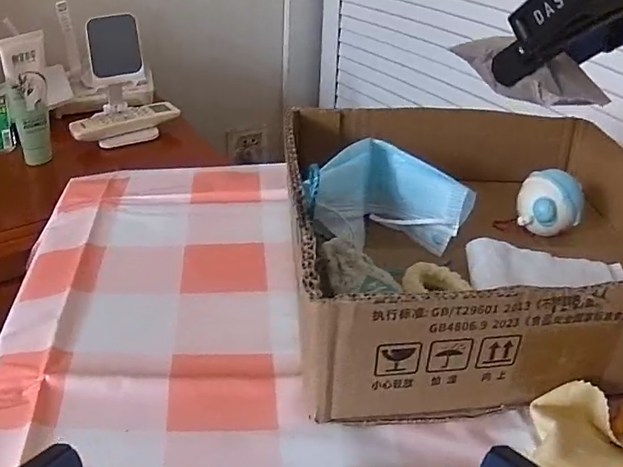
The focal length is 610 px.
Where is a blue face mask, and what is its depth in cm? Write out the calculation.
Position in the image: (372, 178)
Opposite edges: (322, 167), (452, 238)
Apparent size = √((452 − 322)² + (238 − 167)²) = 148 px
Actual size ≈ 9.2 cm
Distance = focal length × actual size ÷ apparent size = 610 × 9.2 ÷ 148 = 37.9 cm
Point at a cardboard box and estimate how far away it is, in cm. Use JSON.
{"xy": [454, 352], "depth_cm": 27.0}
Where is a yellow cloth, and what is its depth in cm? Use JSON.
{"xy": [577, 449], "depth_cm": 25.3}
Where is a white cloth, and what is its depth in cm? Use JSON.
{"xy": [495, 263], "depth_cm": 35.4}
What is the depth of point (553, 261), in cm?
36.6
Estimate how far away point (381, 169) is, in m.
0.405
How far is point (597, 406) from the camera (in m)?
0.275
